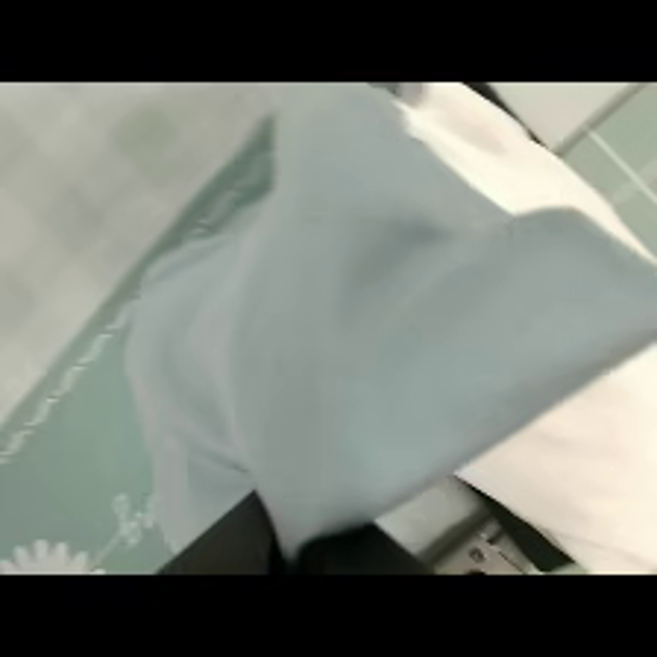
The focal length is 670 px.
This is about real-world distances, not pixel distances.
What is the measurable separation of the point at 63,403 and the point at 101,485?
0.075 m

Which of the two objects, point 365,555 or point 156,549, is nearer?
point 365,555

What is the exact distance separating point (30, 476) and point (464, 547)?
14.17 inches

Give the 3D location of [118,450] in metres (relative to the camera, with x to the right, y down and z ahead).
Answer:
(-0.137, 0.070, 0.553)

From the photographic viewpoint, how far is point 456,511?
0.510 m

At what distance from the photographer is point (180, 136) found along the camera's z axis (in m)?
0.508

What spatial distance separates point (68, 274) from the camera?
540 mm

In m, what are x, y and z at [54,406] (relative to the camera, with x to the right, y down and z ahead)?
(-0.192, 0.034, 0.558)

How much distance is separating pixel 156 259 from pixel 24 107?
16.1 centimetres

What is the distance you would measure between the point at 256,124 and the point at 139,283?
0.150m

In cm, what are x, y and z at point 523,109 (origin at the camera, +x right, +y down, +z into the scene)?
(16.2, -17.3, 45.8)

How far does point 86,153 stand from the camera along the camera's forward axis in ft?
1.719

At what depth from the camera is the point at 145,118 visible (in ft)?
1.679

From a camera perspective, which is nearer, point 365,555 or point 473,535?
point 365,555

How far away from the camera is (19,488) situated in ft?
1.884

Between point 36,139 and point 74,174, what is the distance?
0.043m

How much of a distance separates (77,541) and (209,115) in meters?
0.363

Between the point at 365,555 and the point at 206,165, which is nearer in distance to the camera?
the point at 365,555

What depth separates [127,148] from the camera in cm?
51.8

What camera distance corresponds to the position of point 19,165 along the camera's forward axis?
21.18 inches

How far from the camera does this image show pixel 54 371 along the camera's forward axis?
553 millimetres
